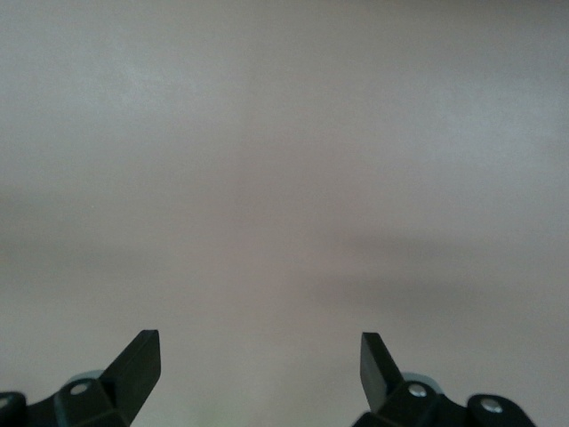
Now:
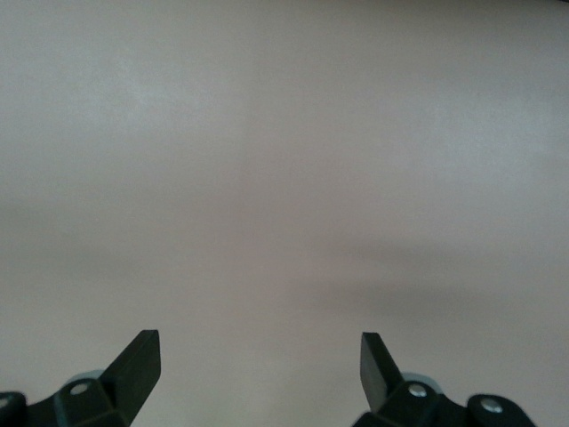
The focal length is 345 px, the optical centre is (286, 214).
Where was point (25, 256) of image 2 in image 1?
[18, 245]
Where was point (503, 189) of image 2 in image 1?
[509, 174]
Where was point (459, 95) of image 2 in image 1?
[464, 77]
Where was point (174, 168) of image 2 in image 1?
[171, 153]
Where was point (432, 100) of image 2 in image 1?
[437, 82]
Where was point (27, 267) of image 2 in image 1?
[20, 256]
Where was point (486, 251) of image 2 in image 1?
[491, 239]
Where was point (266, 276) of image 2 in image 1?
[265, 264]
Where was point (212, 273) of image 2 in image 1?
[210, 262]
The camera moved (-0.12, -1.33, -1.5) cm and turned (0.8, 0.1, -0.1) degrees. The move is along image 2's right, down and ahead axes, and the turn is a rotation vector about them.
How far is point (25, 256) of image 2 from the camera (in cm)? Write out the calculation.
In image 1: (18, 245)
Lens distortion: small
With the camera's turn undone = (18, 245) rotated by (-0.8, -0.1, 0.1) degrees = (17, 249)
Parallax in x = 17 - 25 = -8 px, too small to triangulate
Depth ≈ 56.0 cm
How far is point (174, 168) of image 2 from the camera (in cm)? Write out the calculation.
In image 1: (171, 153)
Lens distortion: small
With the camera's turn undone = (171, 153) rotated by (-0.8, -0.1, 0.1) degrees = (171, 158)
Parallax in y = 158 - 168 = -10 px
Pixels from centre = 158 - 214 = -56 px
Depth = (focal length × move down - pixels from centre × move ahead) / parallax = (345 × (-1.33) - (-56) × (-1.5)) / (-10) = (-458.85 - 84) / (-10) = -542.85 / (-10) = 54.3 cm
